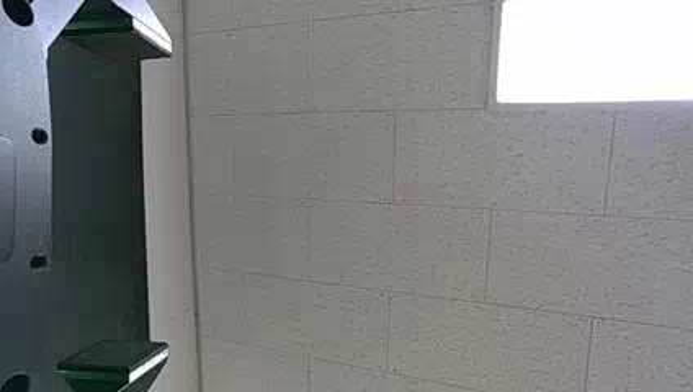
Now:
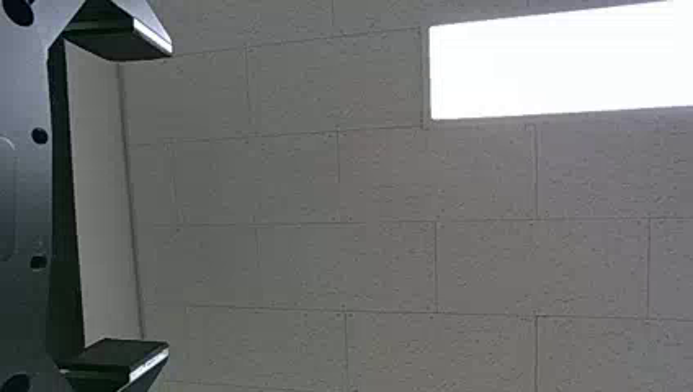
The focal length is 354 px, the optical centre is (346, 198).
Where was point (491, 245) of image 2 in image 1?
[551, 239]
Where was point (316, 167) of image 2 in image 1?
[372, 146]
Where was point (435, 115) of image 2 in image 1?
[500, 98]
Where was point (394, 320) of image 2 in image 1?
[440, 306]
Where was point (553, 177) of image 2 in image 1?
[631, 171]
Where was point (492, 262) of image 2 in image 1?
[551, 256]
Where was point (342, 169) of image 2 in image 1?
[398, 149]
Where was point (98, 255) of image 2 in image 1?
[163, 218]
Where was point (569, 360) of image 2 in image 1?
[628, 367]
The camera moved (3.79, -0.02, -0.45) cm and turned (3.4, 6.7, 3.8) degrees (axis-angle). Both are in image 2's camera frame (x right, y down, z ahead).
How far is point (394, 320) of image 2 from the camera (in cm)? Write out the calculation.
Match in image 1: (440, 306)
Lens distortion: small
With the camera's turn undone = (440, 306) rotated by (-3.4, -6.7, -3.8) degrees = (406, 321)
Disparity in x = 406 − 394 = 12 px
Pixels from centre = 406 − 346 = 60 px
Depth = (focal length × move right − pixels from centre × move ahead) / disparity = (354 × 3.79 − 60 × (-0.45)) / 12 = (1341.66 − (-27)) / 12 = 1368.66 / 12 = 114.1 cm
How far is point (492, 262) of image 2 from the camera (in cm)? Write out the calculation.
Match in image 1: (551, 256)
Lens distortion: small
With the camera's turn undone = (551, 256) rotated by (-3.4, -6.7, -3.8) degrees = (505, 262)
Disparity in x = 505 − 492 = 13 px
Pixels from centre = 505 − 346 = 159 px
Depth = (focal length × move right − pixels from centre × move ahead) / disparity = (354 × 3.79 − 159 × (-0.45)) / 13 = (1341.66 − (-71.55)) / 13 = 1413.21 / 13 = 108.7 cm
